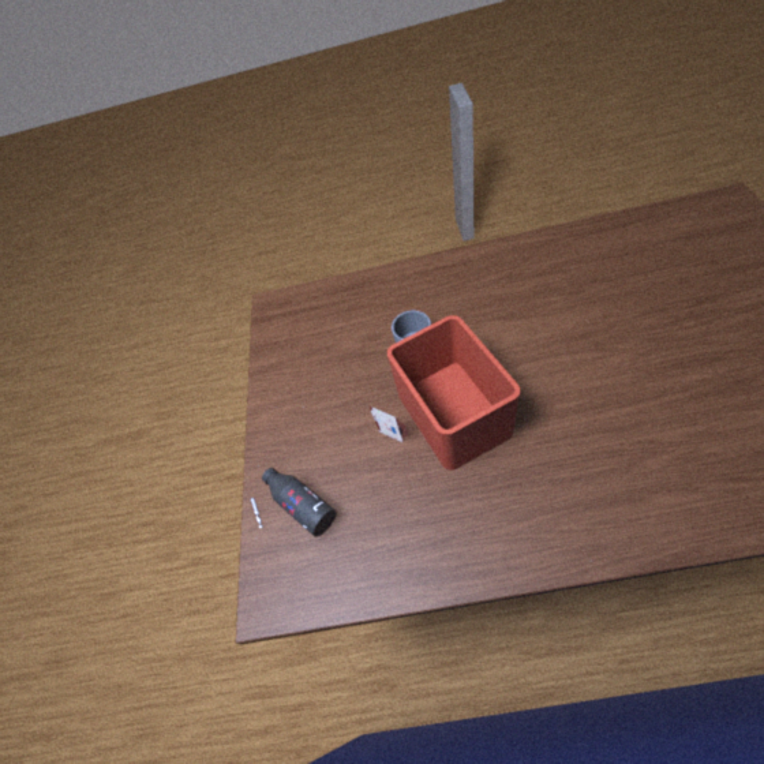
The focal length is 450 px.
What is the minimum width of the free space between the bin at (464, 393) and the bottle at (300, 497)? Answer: about 202 millimetres
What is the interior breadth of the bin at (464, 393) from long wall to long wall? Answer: about 133 millimetres
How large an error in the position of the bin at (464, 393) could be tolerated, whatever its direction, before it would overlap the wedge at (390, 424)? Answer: about 14 millimetres
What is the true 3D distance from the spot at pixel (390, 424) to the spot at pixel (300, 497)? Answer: about 199 millimetres
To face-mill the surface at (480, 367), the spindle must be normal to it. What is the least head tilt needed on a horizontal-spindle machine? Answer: about 0 degrees
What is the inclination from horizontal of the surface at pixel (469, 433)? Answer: about 90 degrees
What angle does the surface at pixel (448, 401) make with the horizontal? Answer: about 0 degrees
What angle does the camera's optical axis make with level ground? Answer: about 56 degrees
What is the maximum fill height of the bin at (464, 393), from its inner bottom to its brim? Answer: about 140 millimetres
